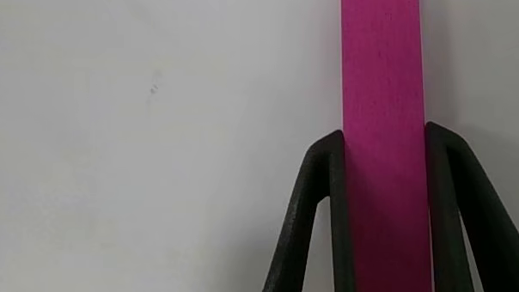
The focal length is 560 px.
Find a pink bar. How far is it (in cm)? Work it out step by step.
Position in the image: (381, 4)
Opposite edges: (344, 129), (423, 125)
Size in pixels = √((423 - 344)² + (129 - 125)²) = 79 px
Actual size ≈ 1.7 cm
Distance from the camera = focal length · actual size / size in pixels = 560 · 1.7 / 79 = 12.1 cm
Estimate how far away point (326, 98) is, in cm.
13.6
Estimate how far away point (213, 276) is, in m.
0.13
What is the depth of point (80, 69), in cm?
14.2
